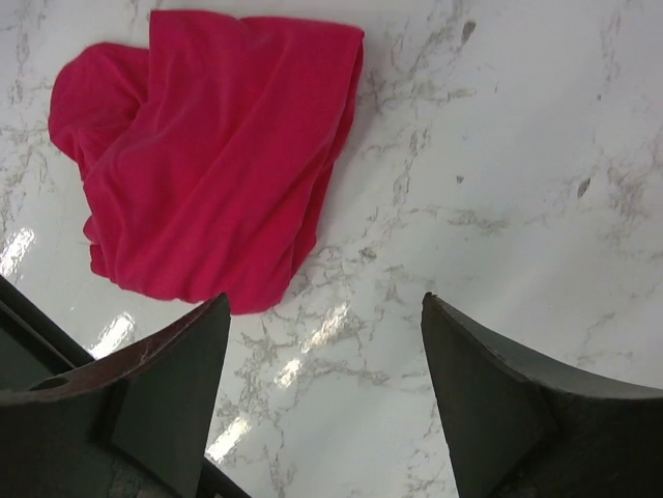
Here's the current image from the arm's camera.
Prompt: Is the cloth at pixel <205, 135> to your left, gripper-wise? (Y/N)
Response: Y

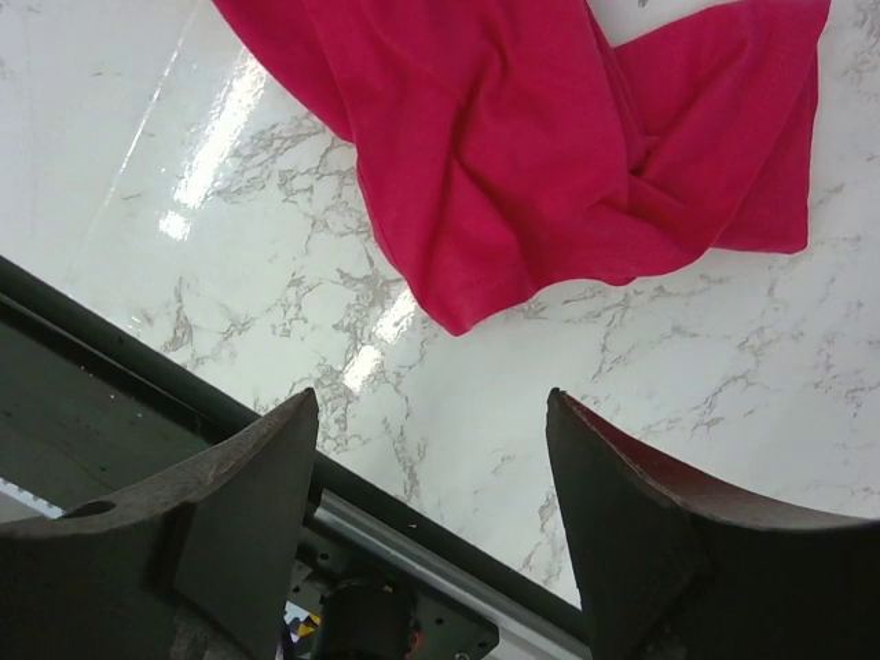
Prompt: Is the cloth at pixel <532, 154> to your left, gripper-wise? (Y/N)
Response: N

